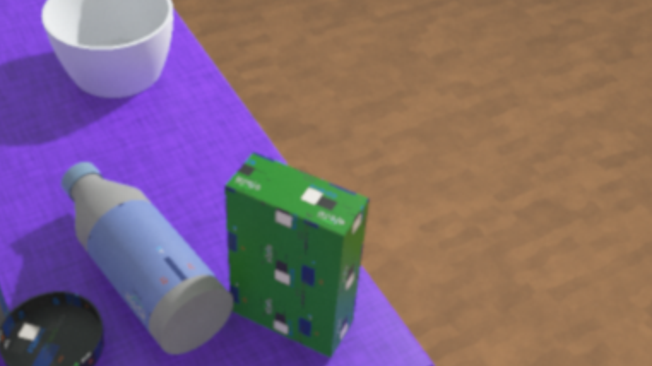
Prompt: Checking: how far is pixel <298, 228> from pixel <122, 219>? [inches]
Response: 5.9 inches

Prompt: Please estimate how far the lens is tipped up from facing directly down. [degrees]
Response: 44°

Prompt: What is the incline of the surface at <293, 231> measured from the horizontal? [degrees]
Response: 90°

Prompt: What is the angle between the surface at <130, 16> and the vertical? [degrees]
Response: 15°

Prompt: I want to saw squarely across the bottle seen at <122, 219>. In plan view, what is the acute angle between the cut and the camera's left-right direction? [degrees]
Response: 42°

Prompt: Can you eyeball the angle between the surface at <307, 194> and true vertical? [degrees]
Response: 90°

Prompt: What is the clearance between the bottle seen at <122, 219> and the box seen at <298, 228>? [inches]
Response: 0.2 inches

